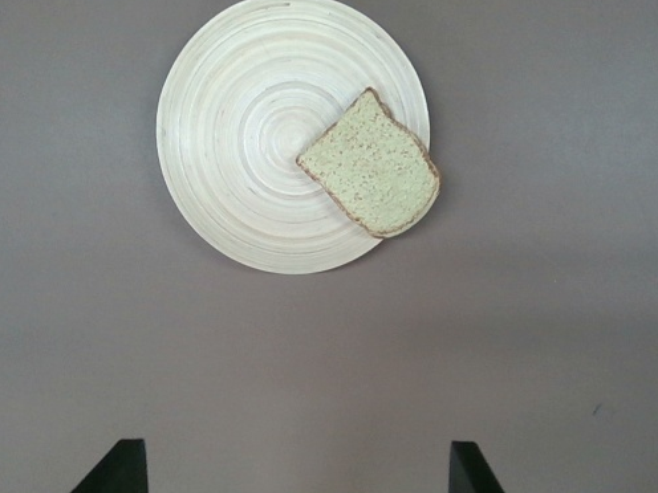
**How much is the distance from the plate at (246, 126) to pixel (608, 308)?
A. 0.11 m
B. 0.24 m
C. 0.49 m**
C

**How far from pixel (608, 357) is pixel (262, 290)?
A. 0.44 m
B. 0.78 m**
A

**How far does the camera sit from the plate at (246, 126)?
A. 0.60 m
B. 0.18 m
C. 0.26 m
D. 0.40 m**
A

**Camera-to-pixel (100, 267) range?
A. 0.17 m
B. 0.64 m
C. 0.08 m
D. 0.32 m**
B

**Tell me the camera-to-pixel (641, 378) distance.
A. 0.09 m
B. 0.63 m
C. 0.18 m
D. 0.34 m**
B

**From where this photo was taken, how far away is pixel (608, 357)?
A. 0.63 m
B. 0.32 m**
A

